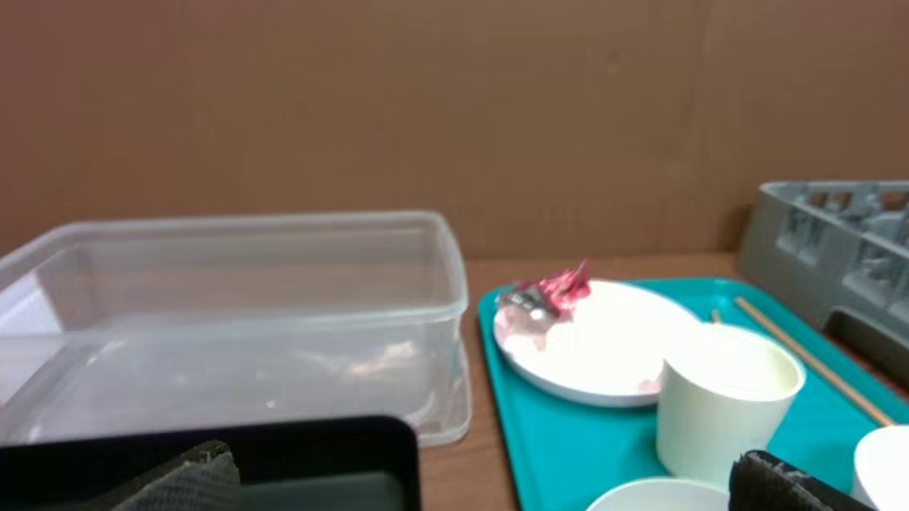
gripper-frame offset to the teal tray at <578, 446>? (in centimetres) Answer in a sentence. The TCP reaches the teal tray at <578, 446> after a tool-frame translation of 6.3 cm right, 18.1 cm down and 19.9 cm forward.
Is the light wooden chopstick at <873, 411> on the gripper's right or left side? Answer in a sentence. Relative to the end effector, the light wooden chopstick at <873, 411> falls on the right.
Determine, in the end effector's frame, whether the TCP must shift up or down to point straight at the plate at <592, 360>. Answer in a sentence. To aim directly at the plate at <592, 360>, the end effector must shift, in its own frame, down.
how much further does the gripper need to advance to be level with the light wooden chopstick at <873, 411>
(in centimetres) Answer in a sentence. Counting only the direction the gripper points, the light wooden chopstick at <873, 411> is ahead of the jaw tips by 23.7 cm.
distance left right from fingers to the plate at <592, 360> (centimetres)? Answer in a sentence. For the fingers to line up with the plate at <592, 360>, the hand should shift 9.0 cm right.
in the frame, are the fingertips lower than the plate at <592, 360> Yes.
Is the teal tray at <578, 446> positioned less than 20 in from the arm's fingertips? yes
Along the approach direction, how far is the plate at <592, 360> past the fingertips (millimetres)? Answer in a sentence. Counting only the direction the gripper points, the plate at <592, 360> is ahead of the jaw tips by 295 mm.
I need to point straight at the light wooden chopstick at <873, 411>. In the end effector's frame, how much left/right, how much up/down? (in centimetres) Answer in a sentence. In the tool frame, pointing the fingers straight at the light wooden chopstick at <873, 411> calls for a shift of 29.3 cm right and 18.2 cm down.
